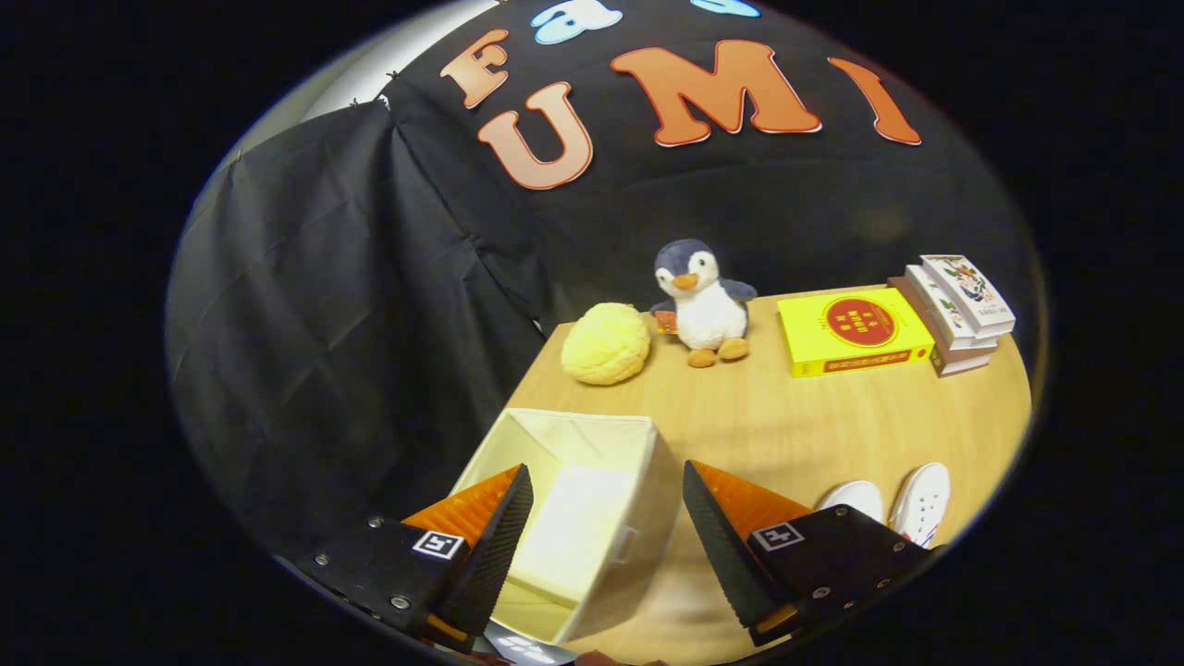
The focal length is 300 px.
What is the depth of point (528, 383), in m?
0.712
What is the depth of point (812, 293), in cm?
52.4
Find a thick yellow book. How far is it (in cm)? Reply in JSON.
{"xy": [857, 329], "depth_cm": 36.5}
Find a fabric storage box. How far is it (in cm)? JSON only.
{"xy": [606, 482], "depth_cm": 39.5}
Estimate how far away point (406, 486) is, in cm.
74.5
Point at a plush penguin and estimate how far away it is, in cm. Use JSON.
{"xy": [709, 302], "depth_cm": 47.5}
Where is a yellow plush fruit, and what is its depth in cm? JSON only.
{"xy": [606, 345], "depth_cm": 51.8}
